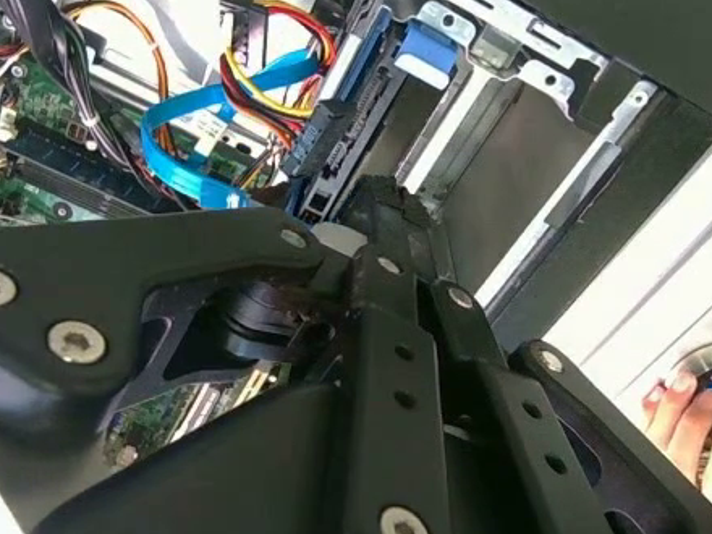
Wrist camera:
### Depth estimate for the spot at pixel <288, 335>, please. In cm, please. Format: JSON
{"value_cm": 11.0}

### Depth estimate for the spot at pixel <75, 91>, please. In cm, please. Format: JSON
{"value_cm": 27.1}

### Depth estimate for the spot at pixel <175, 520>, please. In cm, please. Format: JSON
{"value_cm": 6.1}

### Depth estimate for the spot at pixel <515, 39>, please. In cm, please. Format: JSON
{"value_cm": 19.5}

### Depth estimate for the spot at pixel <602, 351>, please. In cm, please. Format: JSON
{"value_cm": 45.3}

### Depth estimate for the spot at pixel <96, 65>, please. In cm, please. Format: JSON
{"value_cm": 34.6}

